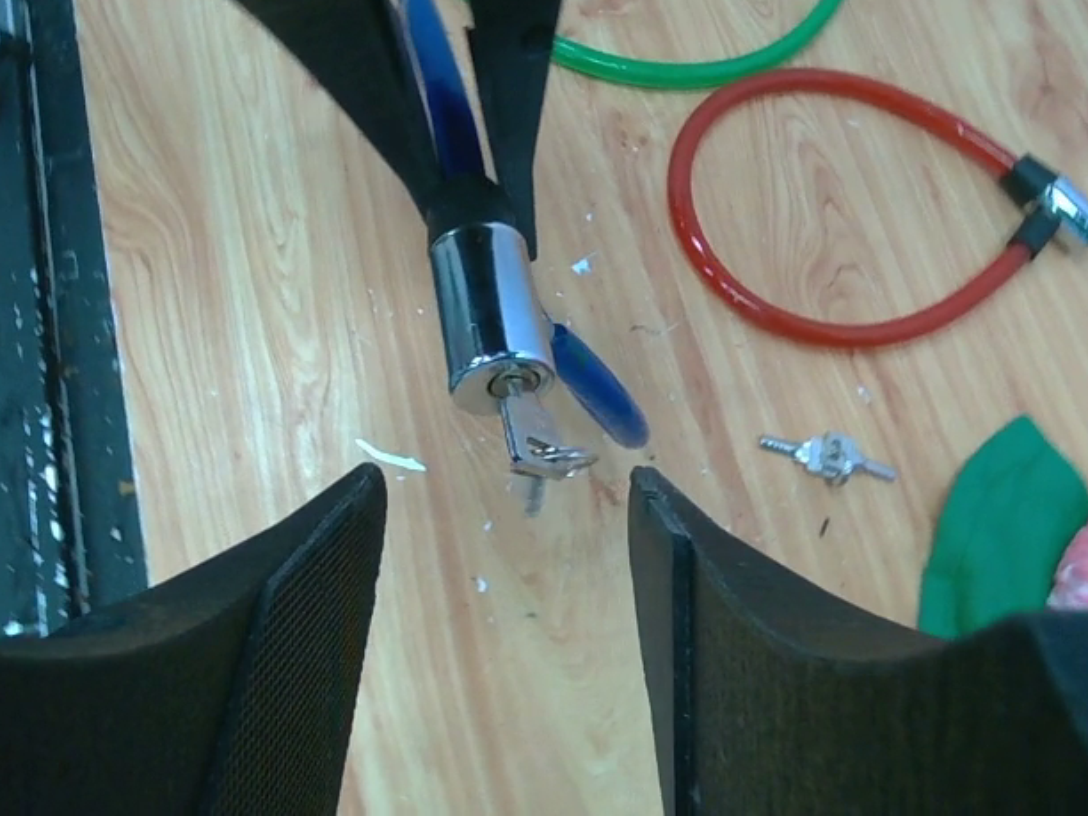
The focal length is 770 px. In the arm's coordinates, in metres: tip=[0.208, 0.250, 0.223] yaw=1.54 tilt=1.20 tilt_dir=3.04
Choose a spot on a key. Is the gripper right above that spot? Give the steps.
Key: pixel (530, 434)
Where the gripper would land: (441, 573)
Offset right in the image ≈ 0.007 m
Offset up in the image ≈ 0.013 m
Image right, in the arm's axes = (cos(yaw), sin(yaw)) = (cos(1.54), sin(1.54)) = (0.031, 1.000)
Image up, in the arm's axes = (-sin(yaw), cos(yaw)) = (-1.000, 0.031)
Move = offset right · image right + offset up · image up = 0.007 · (0.031, 1.000) + 0.013 · (-1.000, 0.031) = (-0.013, 0.007) m
Goal = tip + move = (0.208, 0.250) + (-0.013, 0.007) = (0.195, 0.257) m
Length of the move = √((-0.013)² + 0.007²) = 0.015 m
Lined up (within 0.02 m)? 0.015 < 0.02, so yes
